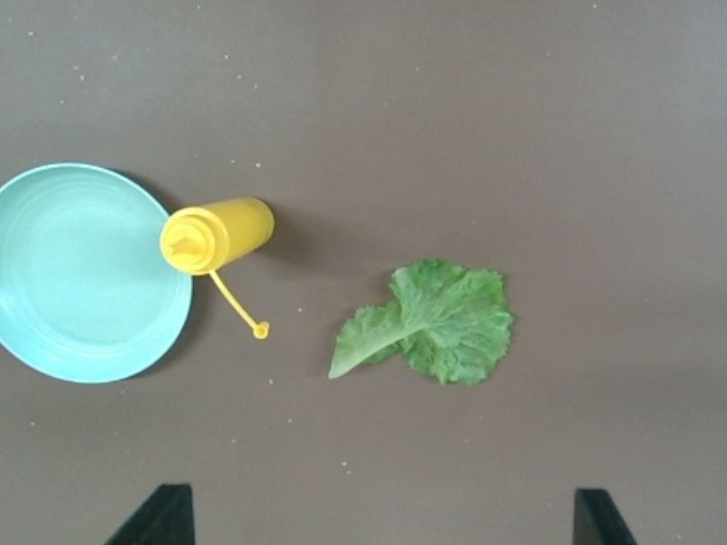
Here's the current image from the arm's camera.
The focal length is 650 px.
(1) If the end effector should aim straight at the yellow squeeze bottle, what in-plane move is needed? Give it in metres.
Solution: 0.141 m left, 0.047 m up.
(2) Test item: indicate whether the leaf located at [449, 319] is located left or right of the gripper.
Solution: Right.
(3) How much more forward travel do the fingers need to be level with the leaf located at [449, 319]? Give it in metres.
Solution: Around 0.419 m.
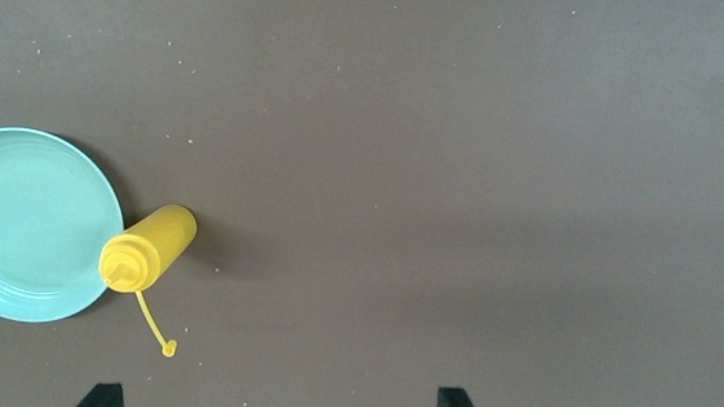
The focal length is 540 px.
(4) Test item: indicate whether the yellow squeeze bottle is located left or right of the gripper.
Solution: Left.
(5) How much more forward travel do the fingers need to be level with the yellow squeeze bottle? Give it in metres.
Solution: Around 0.245 m.
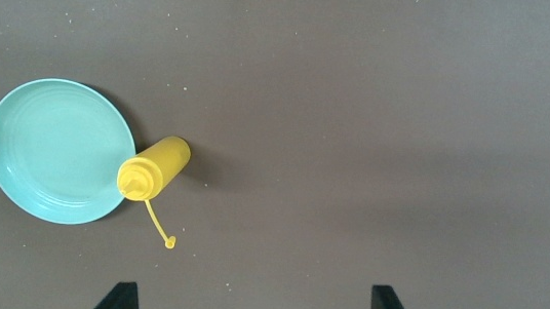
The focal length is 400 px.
(6) Test item: indicate whether the yellow squeeze bottle is located left or right of the gripper.
Solution: Left.
(7) How much more forward travel do the fingers need to be level with the yellow squeeze bottle? Give it in metres.
Solution: Around 0.247 m.
